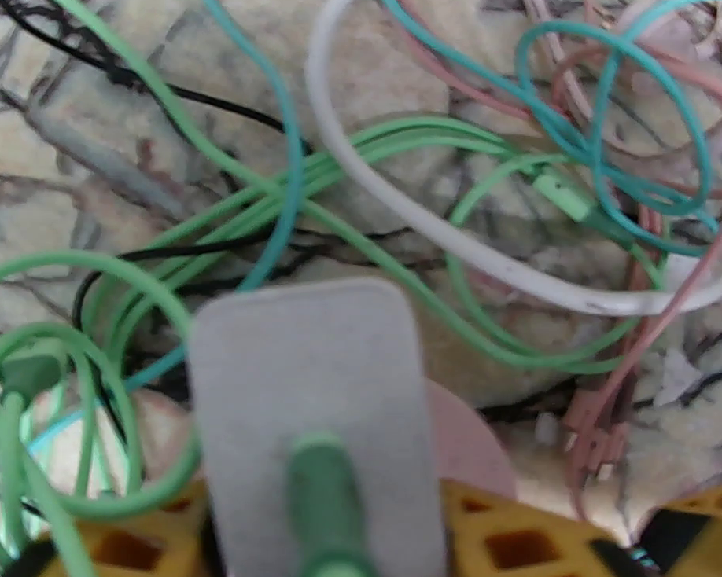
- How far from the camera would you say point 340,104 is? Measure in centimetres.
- It's about 16 cm away.
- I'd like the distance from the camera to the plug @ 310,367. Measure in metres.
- It's about 0.07 m away.
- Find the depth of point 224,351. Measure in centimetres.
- Estimated at 7 cm.
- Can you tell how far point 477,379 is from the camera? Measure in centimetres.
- Estimated at 16 cm.
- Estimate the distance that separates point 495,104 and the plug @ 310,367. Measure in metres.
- Around 0.13 m, point to point.
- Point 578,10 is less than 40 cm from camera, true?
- yes
